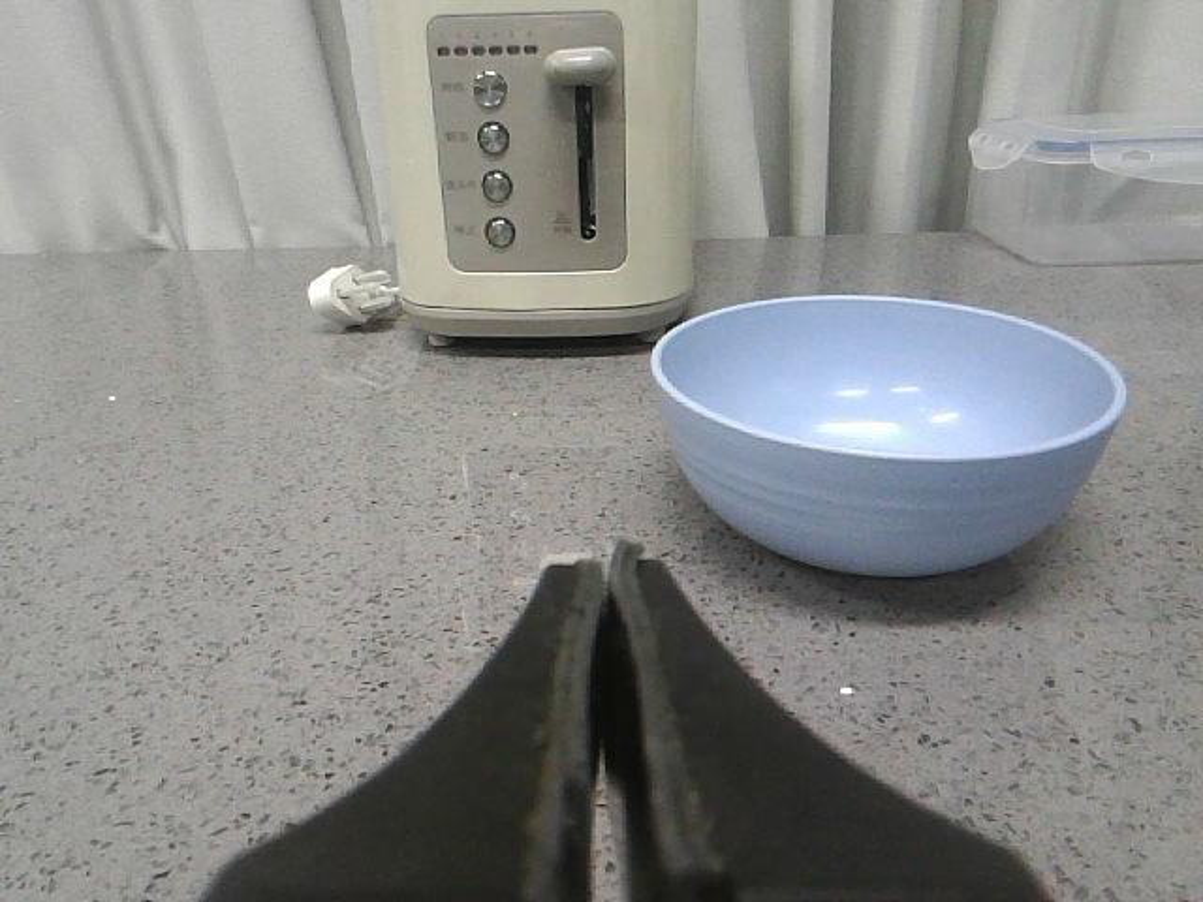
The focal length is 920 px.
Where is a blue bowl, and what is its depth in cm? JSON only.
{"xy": [878, 436], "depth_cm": 32.7}
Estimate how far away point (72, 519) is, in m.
0.315
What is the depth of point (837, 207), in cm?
69.8
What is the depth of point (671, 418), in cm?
26.5
